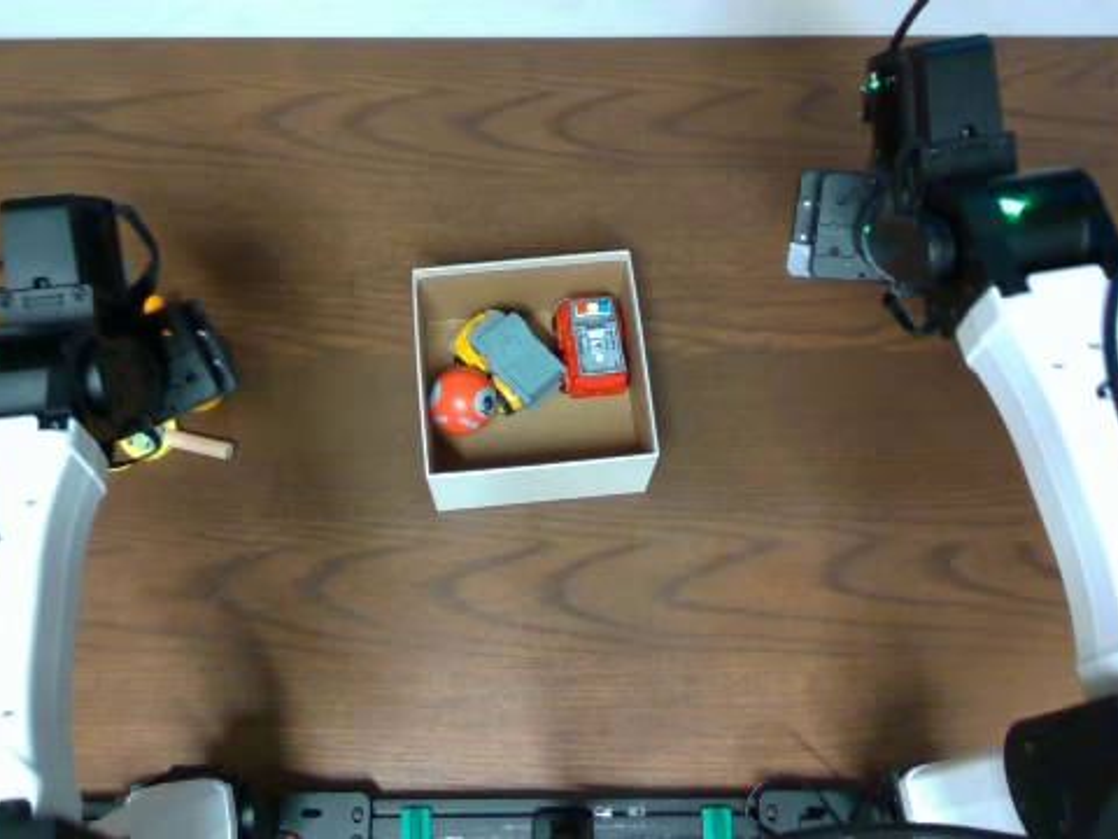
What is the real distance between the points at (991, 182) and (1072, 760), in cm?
26.0
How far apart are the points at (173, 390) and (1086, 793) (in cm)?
53.6
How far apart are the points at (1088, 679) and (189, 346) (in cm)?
52.3
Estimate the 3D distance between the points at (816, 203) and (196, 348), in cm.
40.9
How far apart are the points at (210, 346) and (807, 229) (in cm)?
39.6
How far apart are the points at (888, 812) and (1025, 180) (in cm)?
42.3
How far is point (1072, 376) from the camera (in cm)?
45.8
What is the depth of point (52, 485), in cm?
46.4
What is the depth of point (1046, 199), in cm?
49.1
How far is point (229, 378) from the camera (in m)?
0.698
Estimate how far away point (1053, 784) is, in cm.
45.9
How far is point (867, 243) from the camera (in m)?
0.630
